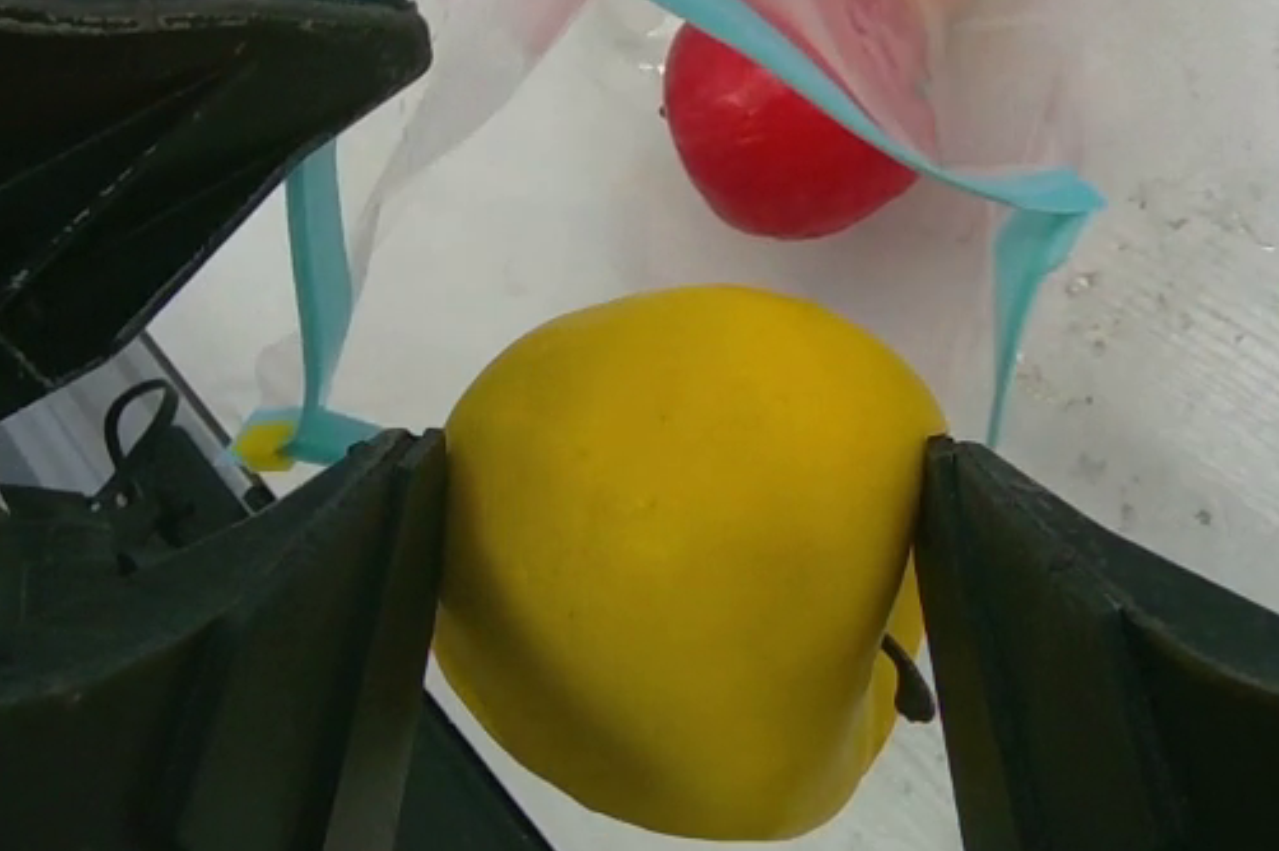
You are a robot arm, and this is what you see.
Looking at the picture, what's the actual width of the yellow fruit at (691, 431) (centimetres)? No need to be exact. 6
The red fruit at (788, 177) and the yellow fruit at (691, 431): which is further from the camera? red fruit
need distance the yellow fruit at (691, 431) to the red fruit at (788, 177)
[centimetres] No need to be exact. 18
